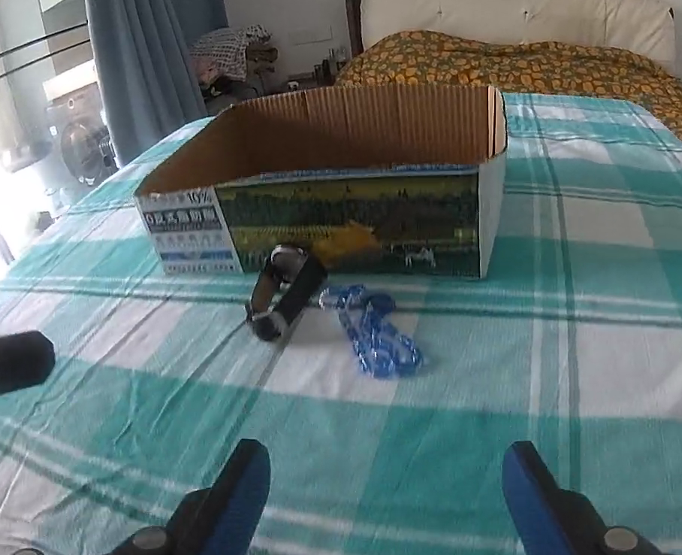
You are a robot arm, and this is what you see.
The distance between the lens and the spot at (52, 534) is 0.2 m.
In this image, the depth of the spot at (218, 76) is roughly 2.2 m.
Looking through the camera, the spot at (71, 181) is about 2.5 m away.
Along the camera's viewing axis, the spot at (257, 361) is 0.3 m out.
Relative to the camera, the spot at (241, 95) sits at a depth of 2.3 m.
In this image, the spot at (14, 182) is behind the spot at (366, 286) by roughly 2.1 m.
